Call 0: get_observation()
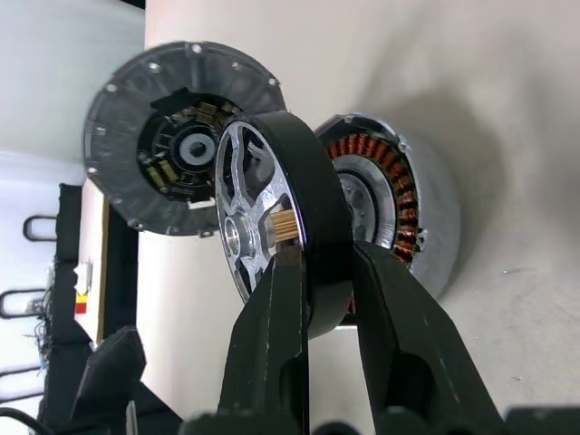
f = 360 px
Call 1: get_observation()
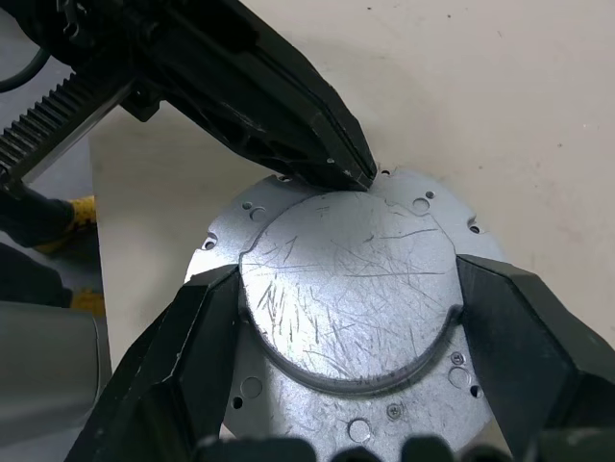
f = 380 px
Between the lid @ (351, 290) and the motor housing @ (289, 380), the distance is 3 centimetres.
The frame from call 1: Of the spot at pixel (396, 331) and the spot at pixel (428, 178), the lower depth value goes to the spot at pixel (396, 331).
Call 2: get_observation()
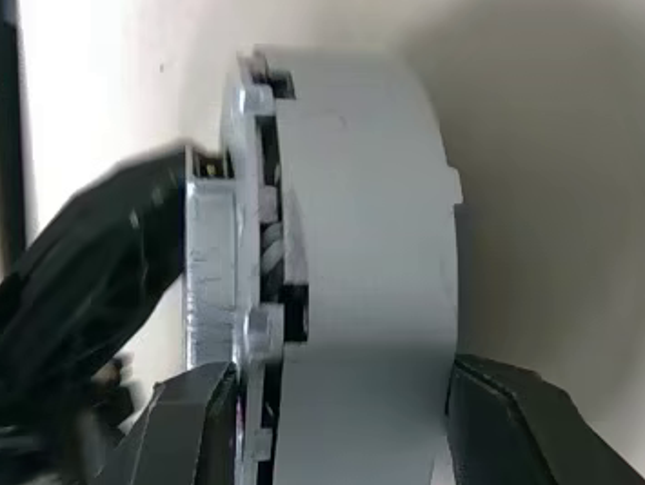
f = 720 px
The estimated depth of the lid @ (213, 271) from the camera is 10 centimetres.
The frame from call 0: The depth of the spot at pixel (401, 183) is 13 centimetres.
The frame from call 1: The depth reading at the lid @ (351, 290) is 10 centimetres.
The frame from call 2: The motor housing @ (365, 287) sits 9 centimetres from the camera.
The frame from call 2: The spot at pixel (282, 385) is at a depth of 9 centimetres.
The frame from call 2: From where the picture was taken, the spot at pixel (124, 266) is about 14 centimetres away.
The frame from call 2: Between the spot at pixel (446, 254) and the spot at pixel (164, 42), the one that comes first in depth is the spot at pixel (446, 254).
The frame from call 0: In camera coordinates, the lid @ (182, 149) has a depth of 15 centimetres.
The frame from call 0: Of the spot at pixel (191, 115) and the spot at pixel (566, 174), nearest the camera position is the spot at pixel (566, 174).
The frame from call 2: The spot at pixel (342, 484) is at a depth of 10 centimetres.
